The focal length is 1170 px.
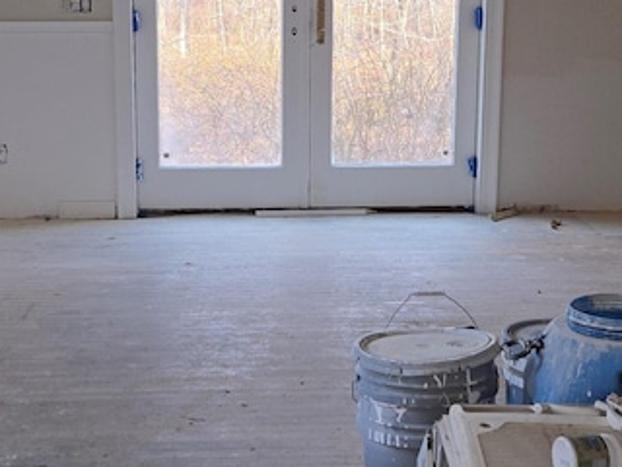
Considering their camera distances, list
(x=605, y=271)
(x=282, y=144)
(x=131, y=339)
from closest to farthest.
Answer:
1. (x=131, y=339)
2. (x=605, y=271)
3. (x=282, y=144)

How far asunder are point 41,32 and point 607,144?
296 cm

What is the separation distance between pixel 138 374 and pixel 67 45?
98.8 inches

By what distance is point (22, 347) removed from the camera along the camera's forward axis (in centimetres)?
402

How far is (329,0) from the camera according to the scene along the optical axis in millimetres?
5780

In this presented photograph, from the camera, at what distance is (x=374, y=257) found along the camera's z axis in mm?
5233

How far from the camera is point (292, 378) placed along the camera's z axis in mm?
3783

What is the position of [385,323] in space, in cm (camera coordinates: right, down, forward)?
(27, 33, 433)

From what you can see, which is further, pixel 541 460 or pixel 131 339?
pixel 131 339

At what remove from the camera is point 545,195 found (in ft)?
20.2

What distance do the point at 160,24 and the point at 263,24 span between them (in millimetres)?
517

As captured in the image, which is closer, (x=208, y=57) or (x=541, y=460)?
(x=541, y=460)

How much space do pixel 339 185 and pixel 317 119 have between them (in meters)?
0.37

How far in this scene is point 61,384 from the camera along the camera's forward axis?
12.1ft

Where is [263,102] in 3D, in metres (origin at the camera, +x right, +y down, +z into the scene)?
(-0.24, -0.67, 5.91)

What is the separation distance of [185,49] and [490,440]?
417 cm

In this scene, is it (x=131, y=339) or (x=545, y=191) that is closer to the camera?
(x=131, y=339)

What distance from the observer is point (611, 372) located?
2211 millimetres

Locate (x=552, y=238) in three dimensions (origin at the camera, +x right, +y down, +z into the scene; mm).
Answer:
(1160, 22, 5645)

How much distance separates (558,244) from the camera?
218 inches

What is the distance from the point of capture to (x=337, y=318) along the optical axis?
173 inches

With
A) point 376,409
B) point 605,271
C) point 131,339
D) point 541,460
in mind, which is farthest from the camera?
point 605,271

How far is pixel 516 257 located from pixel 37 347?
2.26 m
